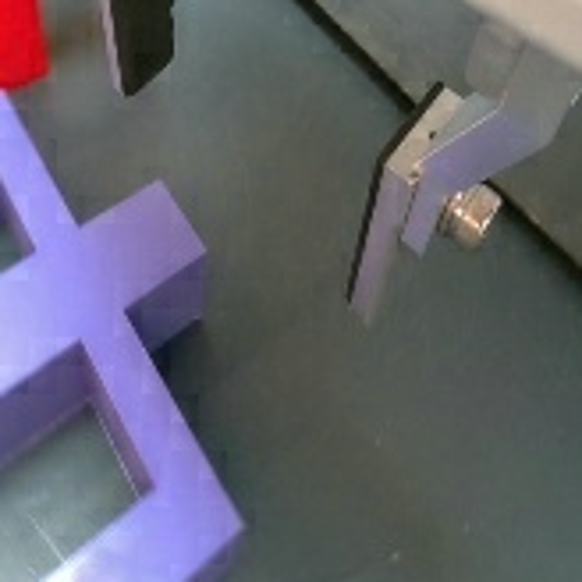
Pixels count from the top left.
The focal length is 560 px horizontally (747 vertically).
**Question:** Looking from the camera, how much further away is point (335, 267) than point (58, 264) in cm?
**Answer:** Approximately 6.1 cm.

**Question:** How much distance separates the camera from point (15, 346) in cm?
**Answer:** Estimated at 15.8 cm.

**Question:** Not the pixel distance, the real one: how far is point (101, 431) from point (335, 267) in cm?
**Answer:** That's roughly 10.6 cm.

